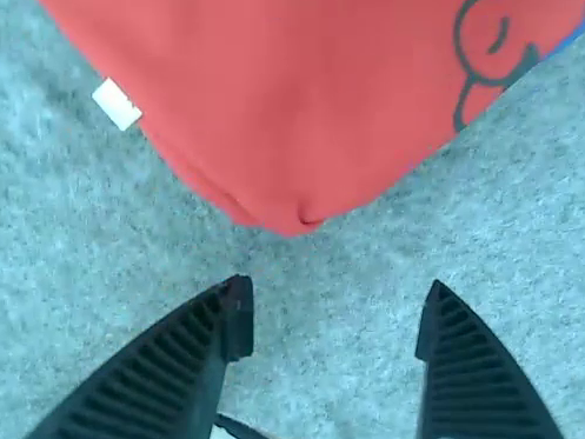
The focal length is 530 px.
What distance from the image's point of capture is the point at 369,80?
15.6 centimetres

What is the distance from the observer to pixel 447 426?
0.086 m

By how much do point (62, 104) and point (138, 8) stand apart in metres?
0.071

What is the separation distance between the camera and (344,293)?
0.234 metres

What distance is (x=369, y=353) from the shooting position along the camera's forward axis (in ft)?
0.810

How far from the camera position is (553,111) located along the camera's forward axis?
0.664ft

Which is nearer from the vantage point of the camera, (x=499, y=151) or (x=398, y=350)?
(x=499, y=151)

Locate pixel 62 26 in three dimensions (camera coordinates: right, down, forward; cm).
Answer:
(-6.7, -5.6, 15.4)

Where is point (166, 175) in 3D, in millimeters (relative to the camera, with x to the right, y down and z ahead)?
(-50, -17, 212)

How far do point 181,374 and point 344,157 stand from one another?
0.088 metres

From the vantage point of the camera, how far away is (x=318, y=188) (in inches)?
6.55

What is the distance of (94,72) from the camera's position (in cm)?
19.5

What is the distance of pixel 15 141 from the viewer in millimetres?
206

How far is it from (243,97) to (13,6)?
0.099m

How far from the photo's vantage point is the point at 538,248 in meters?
0.226

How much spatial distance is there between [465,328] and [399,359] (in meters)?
0.145

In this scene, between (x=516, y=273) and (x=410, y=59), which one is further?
(x=516, y=273)

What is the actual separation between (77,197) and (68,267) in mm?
33

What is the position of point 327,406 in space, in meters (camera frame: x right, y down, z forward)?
(0.017, 0.091, 0.260)

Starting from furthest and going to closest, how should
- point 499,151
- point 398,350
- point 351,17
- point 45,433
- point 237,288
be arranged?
point 398,350
point 499,151
point 351,17
point 237,288
point 45,433

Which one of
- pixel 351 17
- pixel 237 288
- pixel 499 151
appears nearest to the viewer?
pixel 237 288

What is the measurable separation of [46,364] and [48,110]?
0.396ft

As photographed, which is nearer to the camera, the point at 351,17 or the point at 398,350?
the point at 351,17
